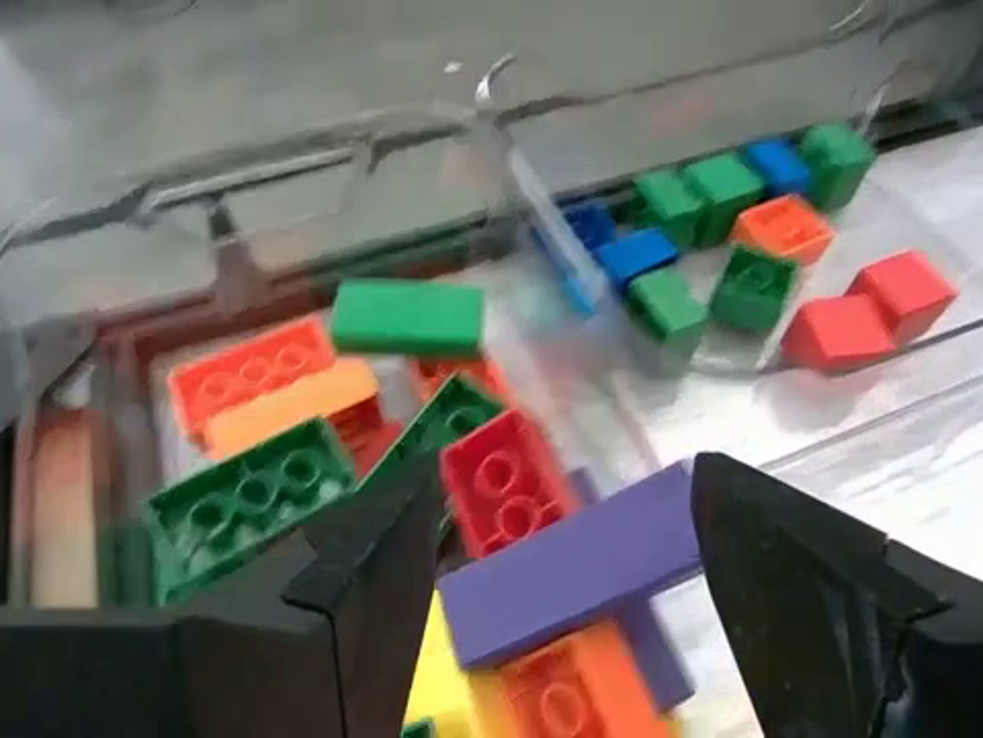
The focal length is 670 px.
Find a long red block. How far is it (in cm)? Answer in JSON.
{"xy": [910, 294], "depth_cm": 28.4}
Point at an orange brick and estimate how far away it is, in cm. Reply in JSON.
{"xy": [783, 226], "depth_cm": 32.1}
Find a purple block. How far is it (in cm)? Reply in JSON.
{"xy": [611, 554], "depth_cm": 16.3}
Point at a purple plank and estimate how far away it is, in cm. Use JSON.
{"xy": [664, 677], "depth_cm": 18.6}
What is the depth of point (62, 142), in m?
1.840
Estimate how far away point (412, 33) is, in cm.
212.9
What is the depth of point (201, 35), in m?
2.151
